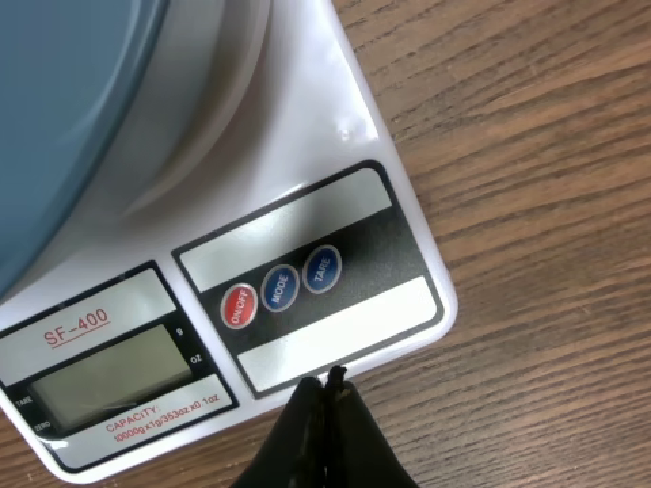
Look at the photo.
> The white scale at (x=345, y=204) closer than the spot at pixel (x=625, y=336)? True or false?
true
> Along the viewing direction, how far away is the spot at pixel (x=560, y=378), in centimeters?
It's about 15.3 cm away.
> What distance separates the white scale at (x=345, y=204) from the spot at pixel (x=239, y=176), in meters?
About 0.032 m apart.
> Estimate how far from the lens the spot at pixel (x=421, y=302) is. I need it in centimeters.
Estimated at 13.6 cm.
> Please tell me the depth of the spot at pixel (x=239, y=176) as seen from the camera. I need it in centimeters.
12.8 cm from the camera.
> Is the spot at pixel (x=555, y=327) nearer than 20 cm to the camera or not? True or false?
true
